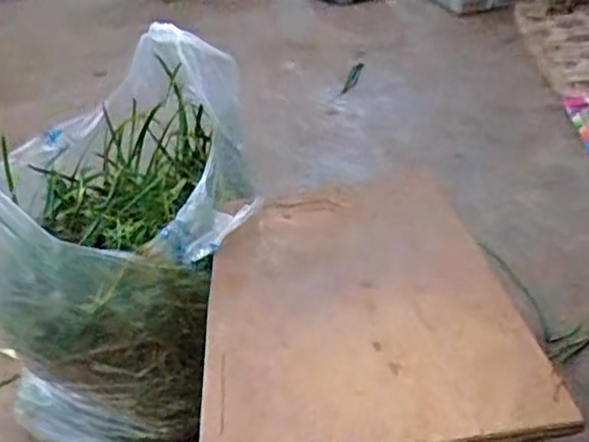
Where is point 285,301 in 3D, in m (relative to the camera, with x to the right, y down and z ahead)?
(-0.010, 0.095, 0.798)

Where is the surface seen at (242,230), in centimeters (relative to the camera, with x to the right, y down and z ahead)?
(-7.0, 1.4, 92.7)

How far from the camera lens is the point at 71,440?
110.1 centimetres

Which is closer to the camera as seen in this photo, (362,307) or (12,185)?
(362,307)

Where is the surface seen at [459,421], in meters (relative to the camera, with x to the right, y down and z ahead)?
(0.151, 0.184, 0.607)

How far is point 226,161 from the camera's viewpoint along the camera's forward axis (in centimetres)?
108.1

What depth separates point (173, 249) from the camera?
968mm

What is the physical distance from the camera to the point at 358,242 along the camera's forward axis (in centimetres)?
90.1

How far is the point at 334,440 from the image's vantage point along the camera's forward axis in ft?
1.98

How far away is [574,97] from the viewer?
2.04 m

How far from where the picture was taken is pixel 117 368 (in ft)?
3.17

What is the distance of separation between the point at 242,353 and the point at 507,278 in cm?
68.4

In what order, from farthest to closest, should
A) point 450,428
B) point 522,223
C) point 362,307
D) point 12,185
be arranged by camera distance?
point 522,223 > point 12,185 > point 362,307 > point 450,428

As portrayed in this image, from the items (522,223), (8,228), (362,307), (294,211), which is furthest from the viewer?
(522,223)

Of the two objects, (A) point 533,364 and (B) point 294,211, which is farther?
(B) point 294,211

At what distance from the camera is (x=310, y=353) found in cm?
70.8

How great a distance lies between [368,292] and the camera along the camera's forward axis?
780 millimetres

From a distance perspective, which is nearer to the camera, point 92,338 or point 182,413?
point 92,338

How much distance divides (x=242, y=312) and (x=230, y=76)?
48.0 cm

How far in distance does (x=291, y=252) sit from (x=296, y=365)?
0.21 m

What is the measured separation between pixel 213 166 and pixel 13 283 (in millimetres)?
344

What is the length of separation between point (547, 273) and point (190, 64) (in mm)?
768

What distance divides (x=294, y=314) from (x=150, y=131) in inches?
26.23
